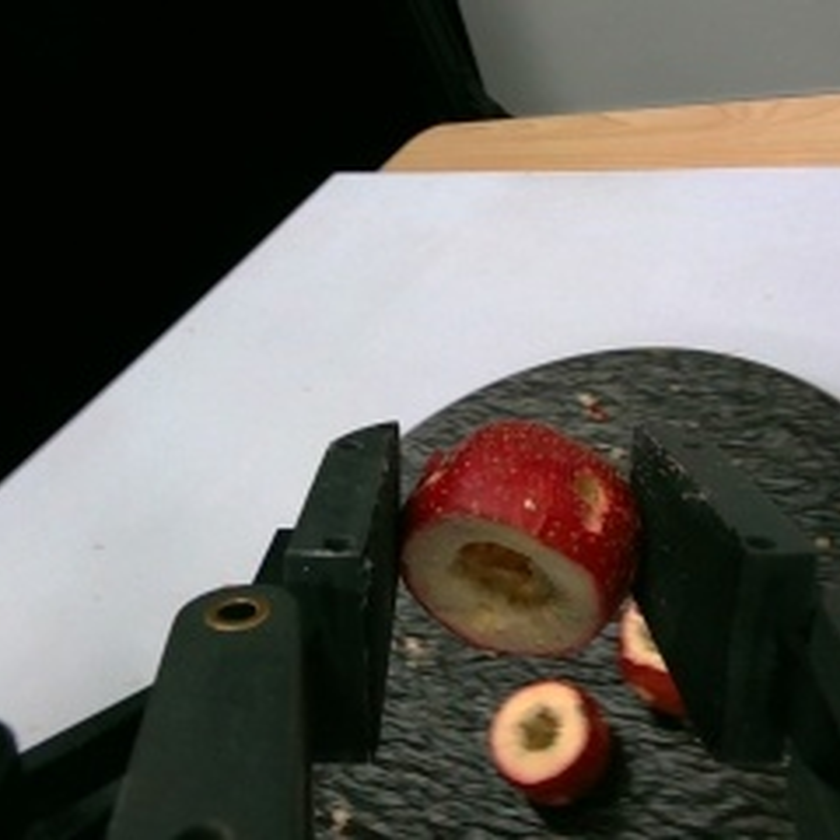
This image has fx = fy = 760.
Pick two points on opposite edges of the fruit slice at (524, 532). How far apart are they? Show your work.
Physical size ≈ 3.1 cm
Edges: (470, 641), (571, 438)
Apparent size = √((571 − 470)² + (641 − 438)²) = 227 px
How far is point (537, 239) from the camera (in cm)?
40.1
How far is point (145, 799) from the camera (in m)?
0.050
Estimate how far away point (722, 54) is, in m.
1.021
